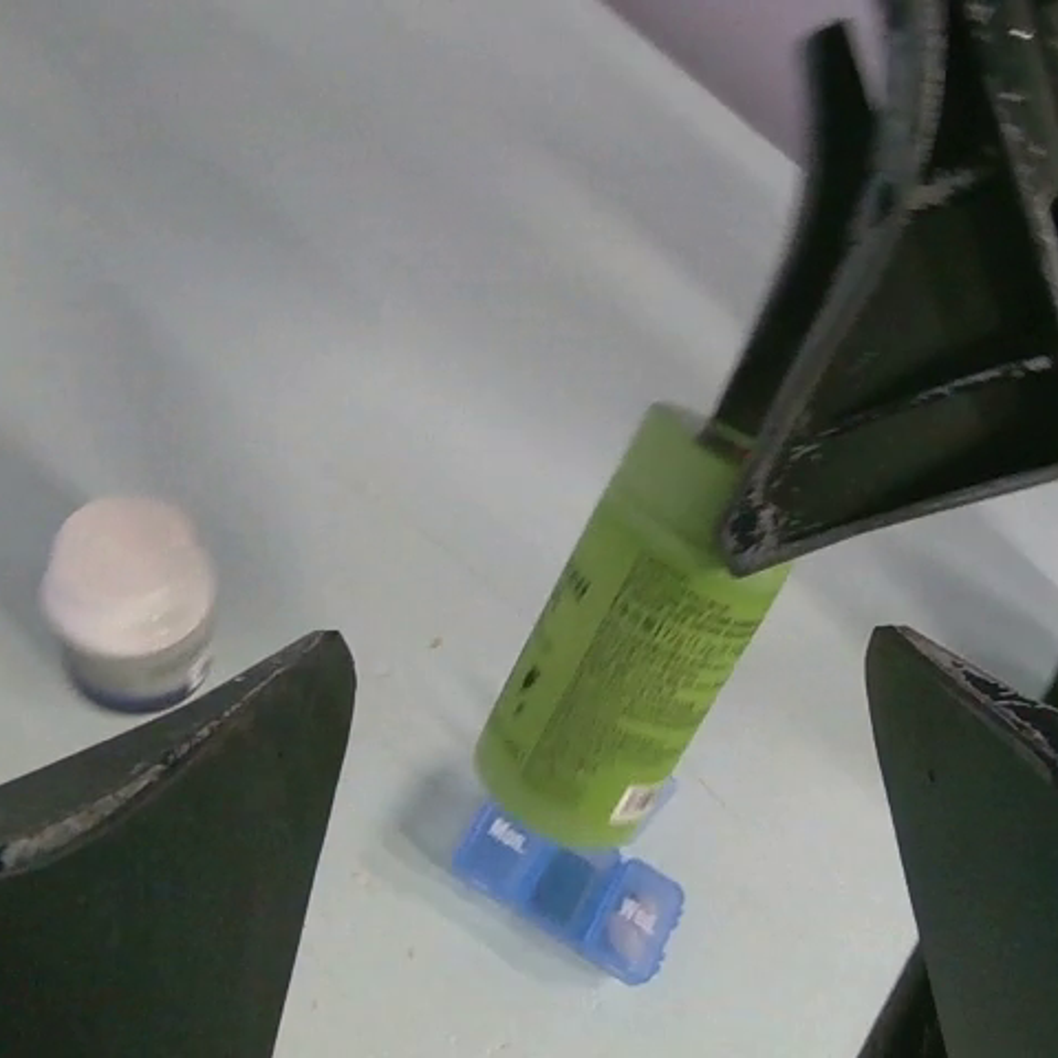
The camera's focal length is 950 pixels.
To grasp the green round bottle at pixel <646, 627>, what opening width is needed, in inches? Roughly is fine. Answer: About 2 in, judging by the image.
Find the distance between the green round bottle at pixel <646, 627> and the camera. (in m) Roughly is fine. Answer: Looks like 0.22 m.
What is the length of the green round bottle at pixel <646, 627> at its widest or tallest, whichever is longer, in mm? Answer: Approximately 105 mm.
